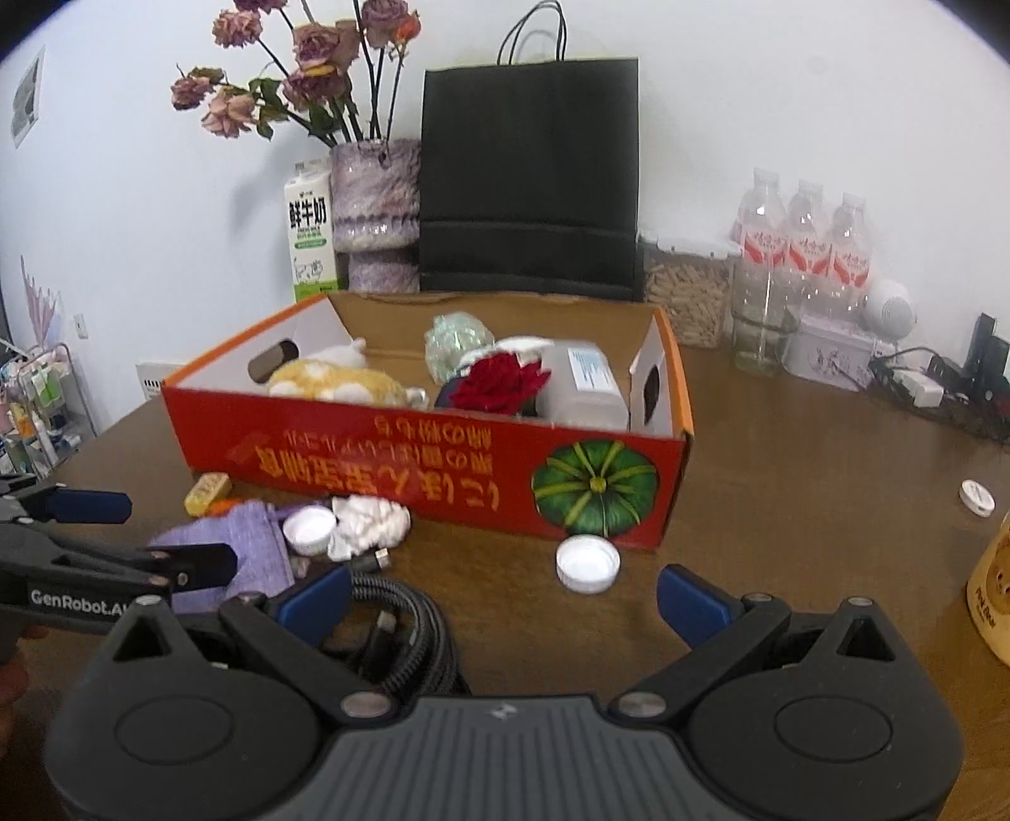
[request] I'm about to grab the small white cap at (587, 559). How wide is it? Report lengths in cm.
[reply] Just about 3.1 centimetres.
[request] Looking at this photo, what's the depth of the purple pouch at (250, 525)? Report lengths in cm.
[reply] The purple pouch at (250, 525) sits about 22.6 centimetres away.
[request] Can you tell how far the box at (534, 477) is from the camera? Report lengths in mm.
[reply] Close to 223 millimetres.
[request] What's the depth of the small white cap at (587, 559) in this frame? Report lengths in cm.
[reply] Looks like 22.0 centimetres.
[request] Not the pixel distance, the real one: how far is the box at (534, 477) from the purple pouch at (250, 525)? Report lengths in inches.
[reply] The distance is about 6.1 inches.
